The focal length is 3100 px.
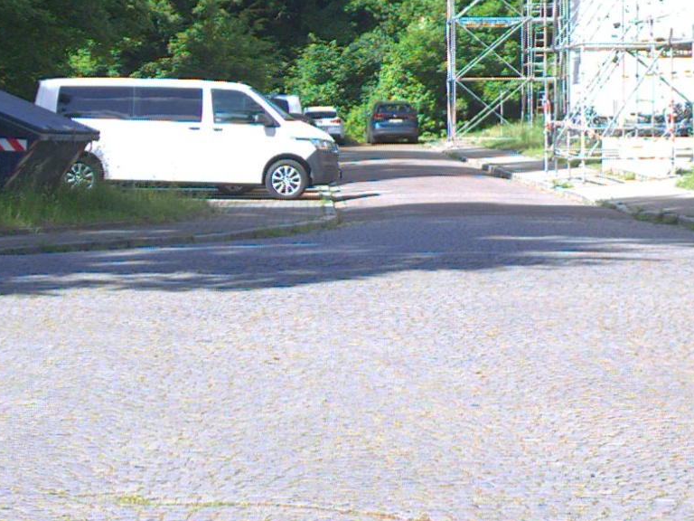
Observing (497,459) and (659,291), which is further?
(659,291)

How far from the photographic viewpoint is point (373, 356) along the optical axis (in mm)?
17290

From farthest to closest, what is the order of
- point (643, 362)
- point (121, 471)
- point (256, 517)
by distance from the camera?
point (643, 362) → point (121, 471) → point (256, 517)

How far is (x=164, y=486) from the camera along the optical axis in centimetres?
1171

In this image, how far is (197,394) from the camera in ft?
50.1

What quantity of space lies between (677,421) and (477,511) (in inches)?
128

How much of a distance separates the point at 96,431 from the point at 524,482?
102 inches

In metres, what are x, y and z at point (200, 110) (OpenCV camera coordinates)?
(-2.41, -2.44, 50.76)

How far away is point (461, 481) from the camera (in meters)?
11.8

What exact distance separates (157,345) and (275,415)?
13.0 feet

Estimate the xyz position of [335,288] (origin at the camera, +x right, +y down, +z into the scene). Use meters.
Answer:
(-0.08, 0.20, 22.72)

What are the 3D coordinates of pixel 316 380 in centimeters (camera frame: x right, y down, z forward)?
(-16, 61, 1599)

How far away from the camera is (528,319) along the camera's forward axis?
65.5ft

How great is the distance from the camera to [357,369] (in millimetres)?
16456

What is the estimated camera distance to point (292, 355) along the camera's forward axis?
1736 centimetres

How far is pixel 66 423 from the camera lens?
13992 mm

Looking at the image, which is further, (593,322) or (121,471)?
(593,322)

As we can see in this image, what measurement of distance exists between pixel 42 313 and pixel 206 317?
44.2 inches

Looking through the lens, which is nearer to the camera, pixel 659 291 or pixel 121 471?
pixel 121 471

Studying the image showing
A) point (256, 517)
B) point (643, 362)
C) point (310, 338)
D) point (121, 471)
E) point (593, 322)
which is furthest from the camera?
point (593, 322)

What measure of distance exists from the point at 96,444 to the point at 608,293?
9.37m

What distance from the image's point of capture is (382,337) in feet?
61.0

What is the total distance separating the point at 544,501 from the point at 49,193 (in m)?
25.8
